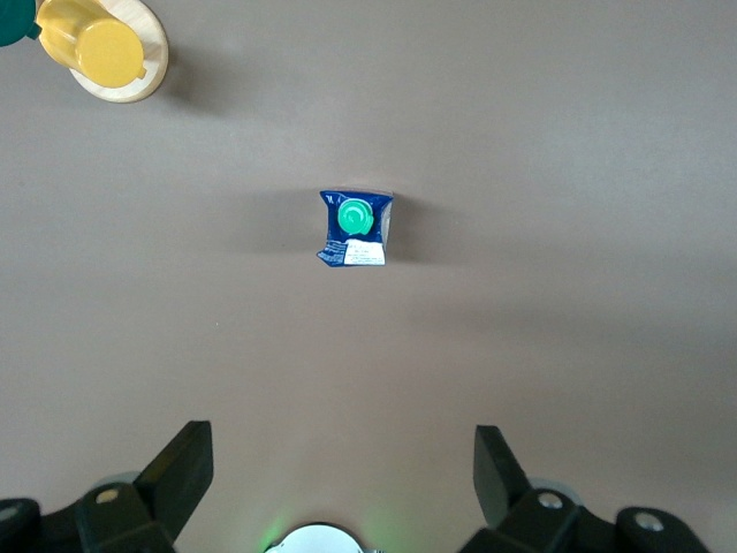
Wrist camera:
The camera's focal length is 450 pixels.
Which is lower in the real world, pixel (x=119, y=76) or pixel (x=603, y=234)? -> pixel (x=603, y=234)
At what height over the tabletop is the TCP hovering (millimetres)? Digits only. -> 473
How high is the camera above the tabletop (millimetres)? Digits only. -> 620
